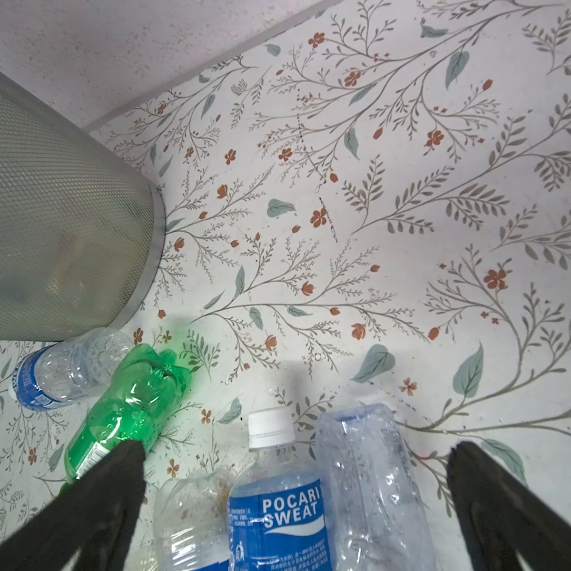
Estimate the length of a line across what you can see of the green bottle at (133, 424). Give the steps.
True size ≈ 6.0 cm
Opposite edges: (97, 401), (156, 439)
Apparent size = √((156 − 97)² + (439 − 401)²) = 70 px
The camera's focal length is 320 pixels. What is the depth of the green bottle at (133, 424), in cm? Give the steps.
Depth = focal length × true size / apparent size = 320 × 6.0 / 70 = 27.4 cm
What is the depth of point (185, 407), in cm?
30.5
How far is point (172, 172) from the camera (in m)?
0.403
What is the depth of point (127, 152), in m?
0.467
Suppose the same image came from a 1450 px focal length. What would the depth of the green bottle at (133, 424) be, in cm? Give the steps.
Depth = focal length × true size / apparent size = 1450 × 6.0 / 70 = 124.3 cm
